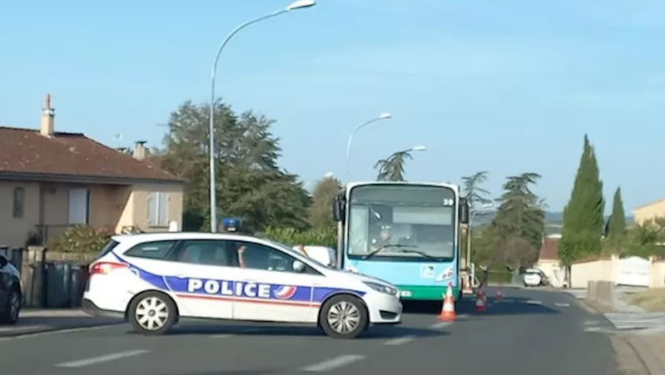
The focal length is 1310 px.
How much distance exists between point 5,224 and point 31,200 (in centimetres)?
190

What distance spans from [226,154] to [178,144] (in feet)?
11.3

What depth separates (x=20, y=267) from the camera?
94.9ft

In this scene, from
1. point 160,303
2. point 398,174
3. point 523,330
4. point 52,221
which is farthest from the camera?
point 398,174

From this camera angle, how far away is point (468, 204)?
29683 millimetres

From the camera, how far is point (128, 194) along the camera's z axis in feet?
185

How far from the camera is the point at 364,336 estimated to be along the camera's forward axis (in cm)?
2143

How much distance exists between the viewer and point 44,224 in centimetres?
5257

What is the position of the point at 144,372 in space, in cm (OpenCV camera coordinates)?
(-213, 210, 1472)

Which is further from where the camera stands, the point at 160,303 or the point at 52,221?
the point at 52,221

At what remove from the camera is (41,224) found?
5235 cm

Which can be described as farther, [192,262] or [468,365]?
[192,262]

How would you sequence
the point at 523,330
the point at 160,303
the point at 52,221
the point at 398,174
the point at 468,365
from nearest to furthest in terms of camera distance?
1. the point at 468,365
2. the point at 160,303
3. the point at 523,330
4. the point at 52,221
5. the point at 398,174

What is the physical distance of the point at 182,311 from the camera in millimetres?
20368

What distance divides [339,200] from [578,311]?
1271 centimetres

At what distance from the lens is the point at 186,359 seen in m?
16.4

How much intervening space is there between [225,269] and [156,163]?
149 ft

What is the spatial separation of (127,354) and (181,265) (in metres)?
3.54

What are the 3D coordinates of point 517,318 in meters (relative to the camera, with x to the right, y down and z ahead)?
(4.28, 3.05, 30.60)

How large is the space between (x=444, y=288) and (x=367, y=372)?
1317 centimetres

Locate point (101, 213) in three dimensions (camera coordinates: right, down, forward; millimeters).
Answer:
(-10041, 1121, 56748)

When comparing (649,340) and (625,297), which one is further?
(625,297)

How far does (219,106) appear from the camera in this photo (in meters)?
74.4
